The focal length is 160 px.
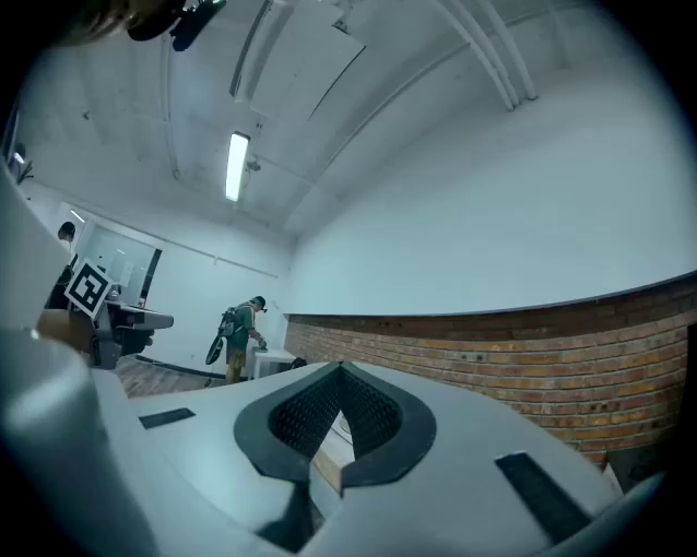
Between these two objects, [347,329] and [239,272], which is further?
[239,272]

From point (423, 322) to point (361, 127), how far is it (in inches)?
75.38

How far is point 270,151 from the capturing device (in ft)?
5.84

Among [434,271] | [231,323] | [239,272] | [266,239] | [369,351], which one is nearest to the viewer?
[434,271]

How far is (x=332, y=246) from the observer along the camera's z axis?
2.07 m

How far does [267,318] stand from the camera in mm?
2884

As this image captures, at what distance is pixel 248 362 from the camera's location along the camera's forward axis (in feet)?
8.21

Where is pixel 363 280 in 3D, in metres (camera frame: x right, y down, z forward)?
(0.127, 0.014, 1.419)

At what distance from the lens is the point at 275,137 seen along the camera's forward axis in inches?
62.58

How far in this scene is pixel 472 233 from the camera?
785 millimetres

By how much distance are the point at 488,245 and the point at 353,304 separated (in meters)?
1.08

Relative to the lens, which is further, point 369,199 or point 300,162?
point 300,162

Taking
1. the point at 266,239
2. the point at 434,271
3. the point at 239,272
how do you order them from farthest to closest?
the point at 266,239, the point at 239,272, the point at 434,271

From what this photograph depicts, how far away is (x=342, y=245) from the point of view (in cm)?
188.2

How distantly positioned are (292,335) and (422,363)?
7.505 feet

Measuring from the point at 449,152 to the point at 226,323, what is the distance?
10.242 ft

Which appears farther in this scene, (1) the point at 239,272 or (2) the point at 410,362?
(1) the point at 239,272

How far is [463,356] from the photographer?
0.76 metres

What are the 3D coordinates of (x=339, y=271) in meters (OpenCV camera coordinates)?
(-0.101, -0.077, 1.774)

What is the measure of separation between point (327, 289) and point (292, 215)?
1795 millimetres

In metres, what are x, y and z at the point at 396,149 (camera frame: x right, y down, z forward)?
(0.536, -1.452, 1.535)

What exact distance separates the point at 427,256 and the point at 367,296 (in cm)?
56.2

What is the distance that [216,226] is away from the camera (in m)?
2.54
